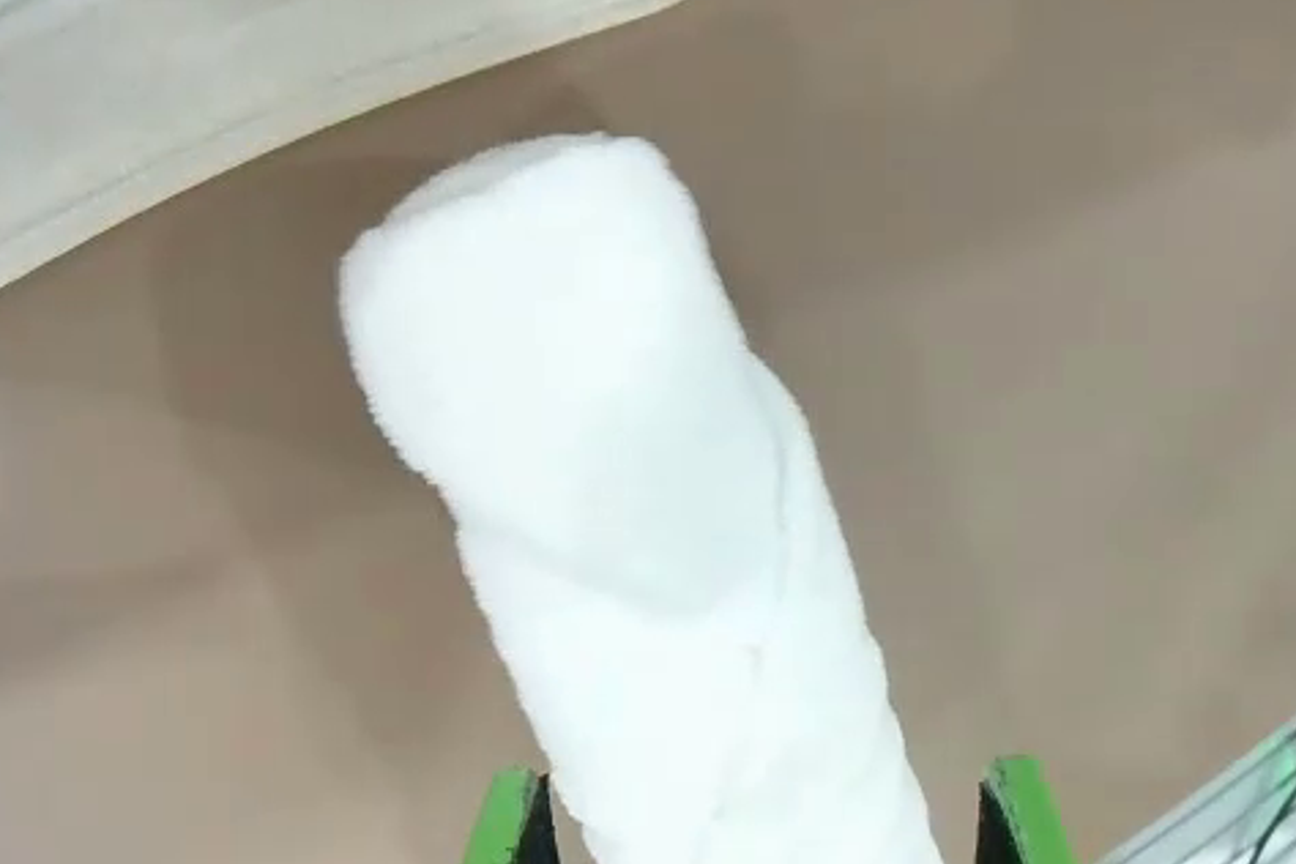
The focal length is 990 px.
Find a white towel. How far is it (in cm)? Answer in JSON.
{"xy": [660, 602], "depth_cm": 19.5}
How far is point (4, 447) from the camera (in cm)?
20.1
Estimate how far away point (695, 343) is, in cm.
19.1
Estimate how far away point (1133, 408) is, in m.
0.318
